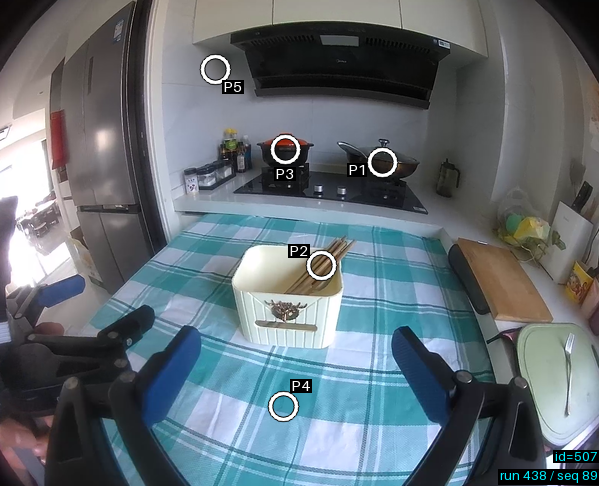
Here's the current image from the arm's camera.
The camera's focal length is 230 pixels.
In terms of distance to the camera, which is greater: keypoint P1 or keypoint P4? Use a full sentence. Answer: As for keypoint P1 and keypoint P4, the farther away is keypoint P1.
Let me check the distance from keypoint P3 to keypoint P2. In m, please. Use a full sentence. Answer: In the real scene, keypoint P3 and keypoint P2 are separated by 0.674m, point to point.
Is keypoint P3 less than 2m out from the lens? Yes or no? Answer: Yes
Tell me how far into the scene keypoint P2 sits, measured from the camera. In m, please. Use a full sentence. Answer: Keypoint P2 sits 0.384m from the camera.
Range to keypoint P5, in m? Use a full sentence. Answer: The distance from the camera to keypoint P5 is 0.902m.
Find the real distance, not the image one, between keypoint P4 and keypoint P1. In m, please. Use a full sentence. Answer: The 3D distance between keypoint P4 and keypoint P1 comes to 0.808m.
